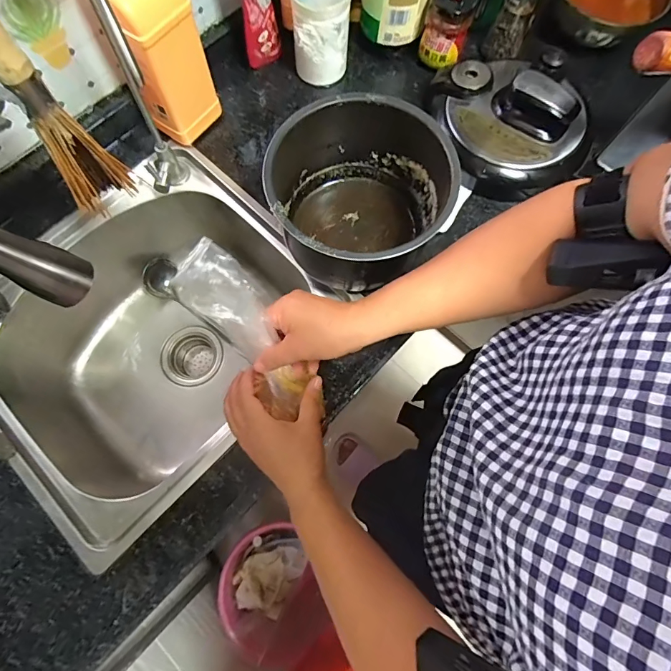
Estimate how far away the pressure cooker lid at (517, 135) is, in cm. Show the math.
Opposite edges: (466, 59), (533, 196)
Actual span ≈ 21.9 cm
Apparent span = √((533 - 466)² + (196 - 59)²) = 153 px
Focal length ≈ 410 px
Distance from the camera = focal length · actual span / apparent span = 410 · 21.9 / 153 = 58.7 cm
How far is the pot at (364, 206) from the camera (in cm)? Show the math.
Opposite edges: (263, 191), (468, 192)
Actual span ≈ 26.0 cm
Apparent span = √((468 - 263)² + (192 - 191)²) = 205 px
Distance from the camera = focal length · actual span / apparent span = 410 · 26.0 / 205 = 52.0 cm
